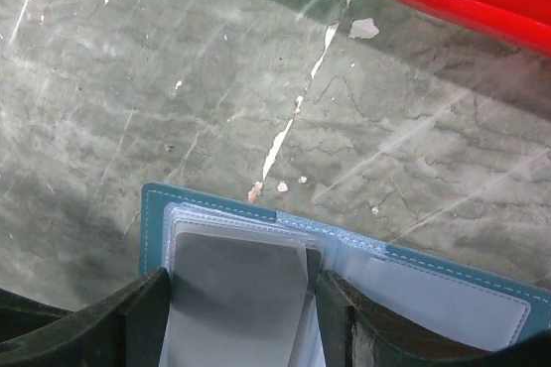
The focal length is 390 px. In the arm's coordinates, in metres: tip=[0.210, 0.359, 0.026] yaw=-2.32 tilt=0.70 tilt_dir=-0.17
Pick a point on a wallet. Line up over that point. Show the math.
Wallet: pixel (243, 365)
Where the gripper would land: (250, 273)
Gap right in the picture ~ -0.001 m
Gap up in the picture ~ -0.039 m
Picture right, in the arm's axes = (cos(yaw), sin(yaw)) = (cos(-2.32), sin(-2.32)) = (-0.681, -0.732)
Picture up, in the arm's axes = (-sin(yaw), cos(yaw)) = (0.732, -0.681)
Move = gap right * picture right + gap up * picture up = -0.001 * (-0.681, -0.732) + (-0.039) * (0.732, -0.681) = (-0.028, 0.027) m
New position = tip + move = (0.210, 0.359) + (-0.028, 0.027) = (0.182, 0.386) m
Distance to move = sqrt((-0.028)**2 + 0.027**2) = 0.039 m
Lined up to begin with (within 0.02 m)? 0.039 >= 0.02, so no
